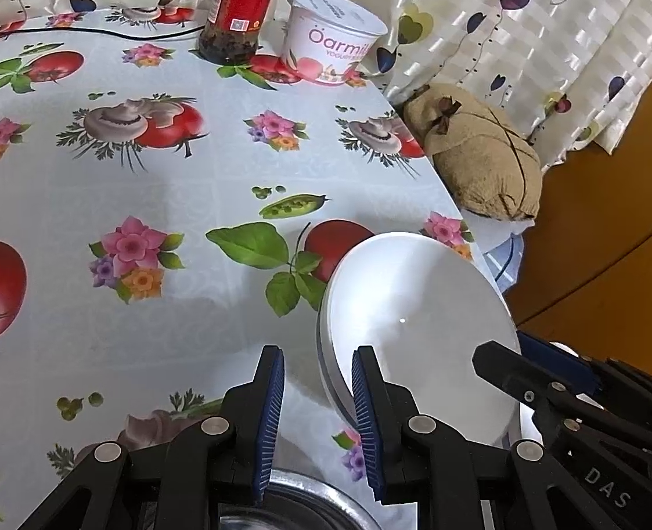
Can you see whether the surface at (379, 217) or the surface at (156, 386) is farther from the camera? the surface at (379, 217)
i need the depth for the surface at (241, 512)
(Unit: centimetres) Roughly is fine. 14 cm
Camera-to-surface at (173, 35) range (centimetres)? Roughly is fine. 33 cm
Who is nearer to the camera, the surface at (44, 258) or the surface at (110, 475)? the surface at (110, 475)
What's the depth to the surface at (16, 252) (centimetres)? Roughly is fine. 15 cm
Give the 3D distance separating the surface at (44, 258) and the surface at (156, 386). (Unit: centimetres) Roughly is fine. 10 cm
